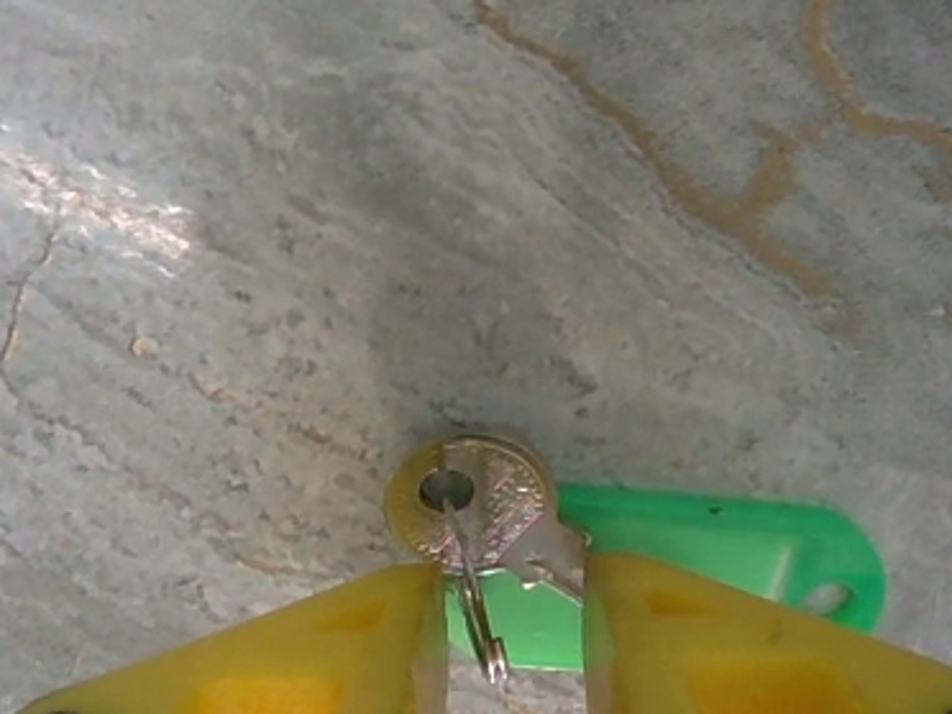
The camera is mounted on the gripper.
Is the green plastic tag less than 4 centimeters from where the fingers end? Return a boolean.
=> true
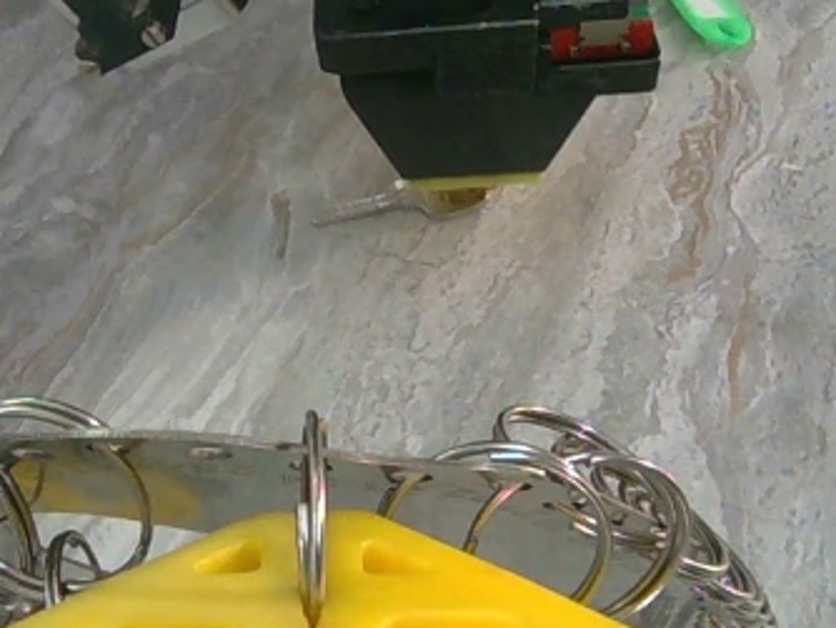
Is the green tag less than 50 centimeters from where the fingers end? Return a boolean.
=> true
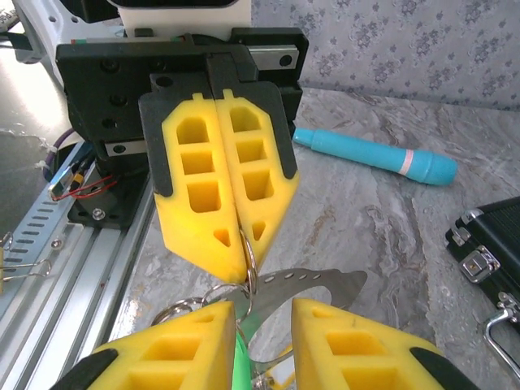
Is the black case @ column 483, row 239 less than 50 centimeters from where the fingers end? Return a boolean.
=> true
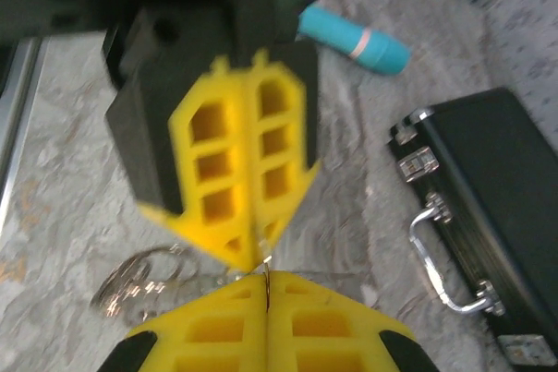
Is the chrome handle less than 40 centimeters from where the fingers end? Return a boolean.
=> true
